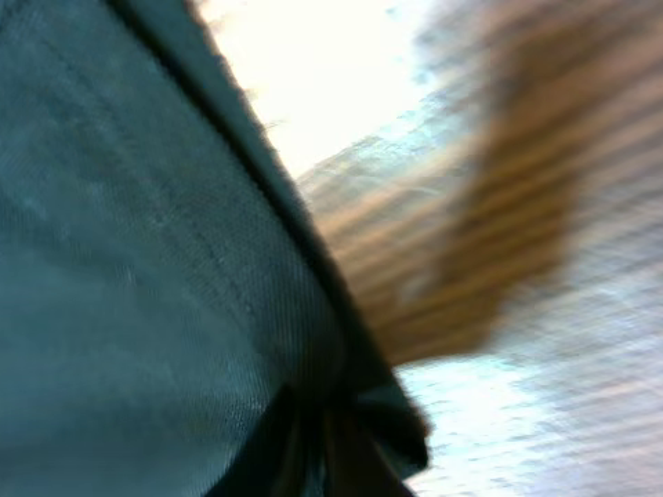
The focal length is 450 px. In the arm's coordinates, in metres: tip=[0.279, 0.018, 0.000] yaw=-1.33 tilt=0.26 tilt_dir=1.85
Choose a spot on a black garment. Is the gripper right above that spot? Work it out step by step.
Black garment: pixel (125, 351)
Spot straight below the gripper: (317, 385)
Offset right in the image ~ -0.051 m
Offset up in the image ~ -0.001 m
Image right, in the arm's axes = (cos(yaw), sin(yaw)) = (cos(-1.33), sin(-1.33)) = (0.238, -0.971)
Image up, in the arm's axes = (-sin(yaw), cos(yaw)) = (0.971, 0.238)
Move = offset right * image right + offset up * image up = -0.051 * (0.238, -0.971) + (-0.001) * (0.971, 0.238) = (-0.013, 0.049) m
Goal = tip + move = (0.279, 0.018) + (-0.013, 0.049) = (0.266, 0.067) m
Length of the move = sqrt((-0.013)**2 + 0.049**2) = 0.051 m
Lined up (within 0.02 m)? 0.051 >= 0.02, so no
